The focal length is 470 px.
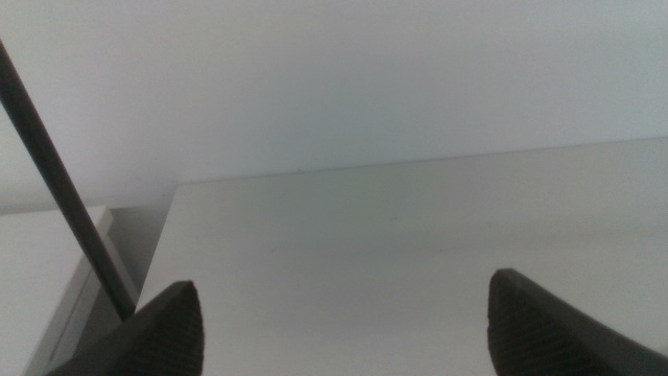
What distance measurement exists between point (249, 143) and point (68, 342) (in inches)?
12.35

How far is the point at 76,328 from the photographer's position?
0.522 meters

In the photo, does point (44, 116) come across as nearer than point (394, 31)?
No

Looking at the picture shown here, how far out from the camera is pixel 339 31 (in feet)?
1.851

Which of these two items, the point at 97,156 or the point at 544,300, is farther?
the point at 97,156

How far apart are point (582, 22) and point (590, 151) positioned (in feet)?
0.610

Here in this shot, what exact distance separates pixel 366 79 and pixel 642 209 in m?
0.364

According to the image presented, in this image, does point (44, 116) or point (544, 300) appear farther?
point (44, 116)

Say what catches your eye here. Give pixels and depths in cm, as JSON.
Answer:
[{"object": "thin dark rod", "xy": [63, 193], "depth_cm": 42.4}]

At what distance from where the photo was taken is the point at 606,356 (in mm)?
76

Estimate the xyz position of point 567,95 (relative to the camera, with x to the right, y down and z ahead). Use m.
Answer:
(0.301, -0.119, 0.613)

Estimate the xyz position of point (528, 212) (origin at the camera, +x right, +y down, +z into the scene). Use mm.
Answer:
(234, 29, 570)

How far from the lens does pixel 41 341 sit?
0.473 m

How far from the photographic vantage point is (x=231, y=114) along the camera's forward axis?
0.622m

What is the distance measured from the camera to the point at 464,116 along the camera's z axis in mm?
626

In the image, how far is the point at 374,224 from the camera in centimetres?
57.4

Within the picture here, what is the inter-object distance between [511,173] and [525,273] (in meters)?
0.175

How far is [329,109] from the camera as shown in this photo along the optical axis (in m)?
0.618
